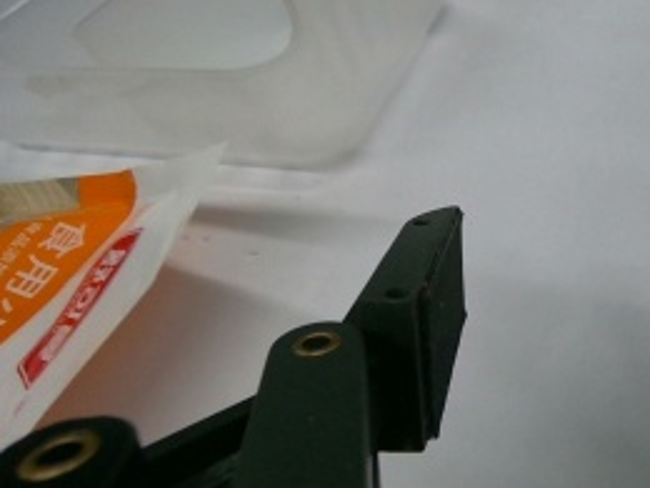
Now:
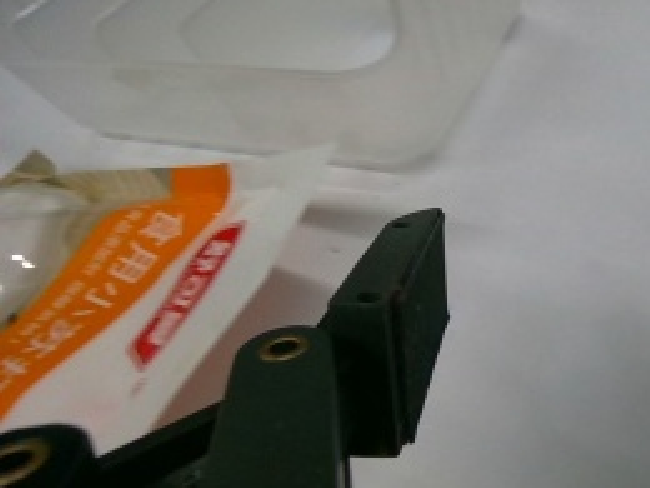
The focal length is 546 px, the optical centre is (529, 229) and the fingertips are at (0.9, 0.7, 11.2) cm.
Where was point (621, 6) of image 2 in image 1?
out of view
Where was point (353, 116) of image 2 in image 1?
[262, 115]
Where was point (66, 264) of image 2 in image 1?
out of view
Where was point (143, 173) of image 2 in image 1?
[49, 184]
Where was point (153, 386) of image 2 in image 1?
[32, 405]
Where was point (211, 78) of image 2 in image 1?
[111, 82]
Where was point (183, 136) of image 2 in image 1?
[99, 144]
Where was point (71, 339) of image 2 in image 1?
out of view
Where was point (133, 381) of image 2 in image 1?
[18, 400]
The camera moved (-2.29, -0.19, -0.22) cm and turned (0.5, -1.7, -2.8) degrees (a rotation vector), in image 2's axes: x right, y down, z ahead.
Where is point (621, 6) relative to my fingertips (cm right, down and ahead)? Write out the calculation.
In image 1: out of view, so can't triangulate
Estimated depth ~ 26.8 cm
Right of the camera = (x - centre x) * depth / focal length = (621 - 529) * 26.8 / 546 = 4.5 cm
Down from the camera = (y - centre y) * depth / focal length = (6 - 229) * 26.8 / 546 = -10.9 cm
Offset = (right, down, depth) - fingertips = (4.5, -10.9, 26.8) - (0.9, 0.7, 11.2) = (3.6, -11.6, 15.6) cm
Between the fingers? no
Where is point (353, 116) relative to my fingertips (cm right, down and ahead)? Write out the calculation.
In image 1: (262, 115)
Lens distortion: small
With the camera's turn undone = (262, 115) rotated by (-0.5, 1.7, 2.8) degrees = (288, 109)
Shift in x = 288 - 353 = -65 px
Pixels from centre = 288 - 529 = -241 px
Depth = (focal length * move right - pixels from centre * move ahead) / shift = (546 * (-2.29) - (-241) * (-0.22)) / (-65) = (-1250.34 - 53.02) / (-65) = -1303.36 / (-65) = 20.1 cm
Right of the camera = (x - centre x) * depth / focal length = (353 - 529) * 20.1 / 546 = -6.5 cm
Down from the camera = (y - centre y) * depth / focal length = (116 - 229) * 20.1 / 546 = -4.2 cm
Offset = (right, down, depth) - fingertips = (-6.5, -4.2, 20.1) - (0.9, 0.7, 11.2) = (-7.4, -4.9, 8.9) cm
Between the fingers? no
